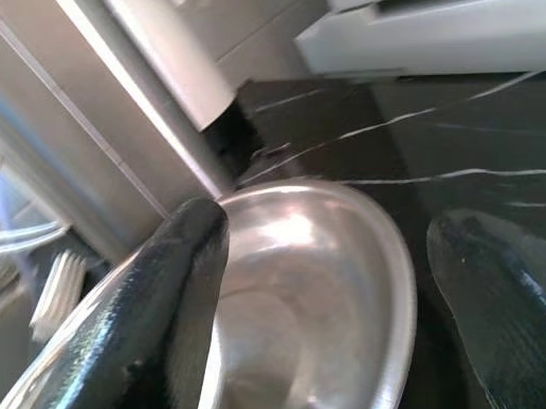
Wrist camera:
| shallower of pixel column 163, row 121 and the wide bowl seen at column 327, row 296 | The wide bowl seen at column 327, row 296 |
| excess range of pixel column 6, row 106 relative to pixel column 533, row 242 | 164 millimetres |
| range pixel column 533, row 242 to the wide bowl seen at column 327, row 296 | 121 millimetres |
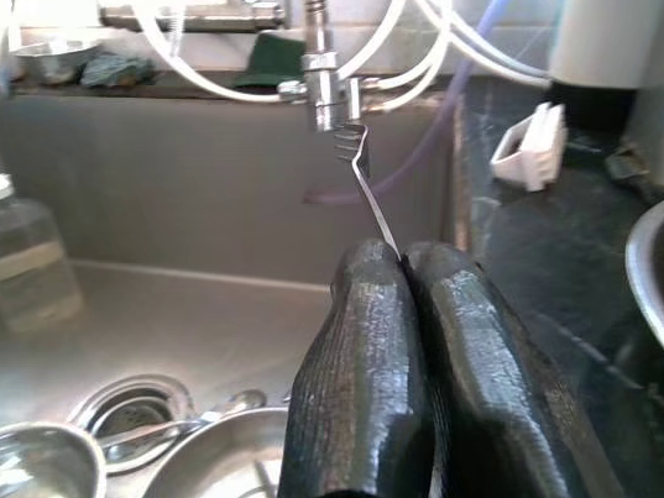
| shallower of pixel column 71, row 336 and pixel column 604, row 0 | Pixel column 604, row 0 |
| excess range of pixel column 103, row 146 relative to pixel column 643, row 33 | 227 millimetres |
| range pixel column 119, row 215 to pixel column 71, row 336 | 140 millimetres |
